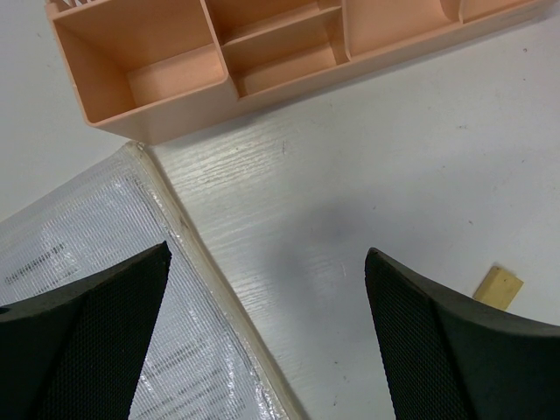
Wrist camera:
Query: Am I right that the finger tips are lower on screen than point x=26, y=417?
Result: no
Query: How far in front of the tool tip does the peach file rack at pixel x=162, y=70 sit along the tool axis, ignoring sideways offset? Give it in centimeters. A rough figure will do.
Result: 17 centimeters
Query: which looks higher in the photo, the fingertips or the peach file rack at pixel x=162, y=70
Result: the peach file rack at pixel x=162, y=70
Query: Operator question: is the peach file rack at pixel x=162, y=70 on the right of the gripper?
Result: no
